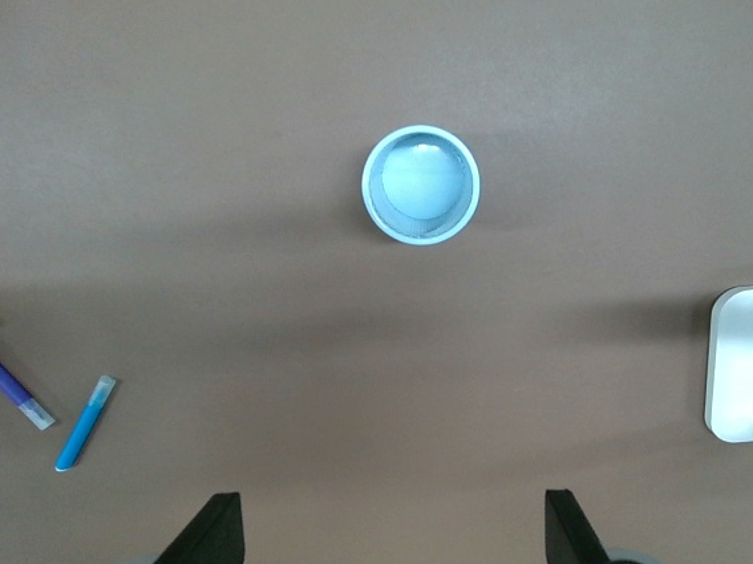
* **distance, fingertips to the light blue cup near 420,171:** 36.6 cm
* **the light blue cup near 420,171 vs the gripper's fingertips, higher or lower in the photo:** higher
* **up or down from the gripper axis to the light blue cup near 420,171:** up
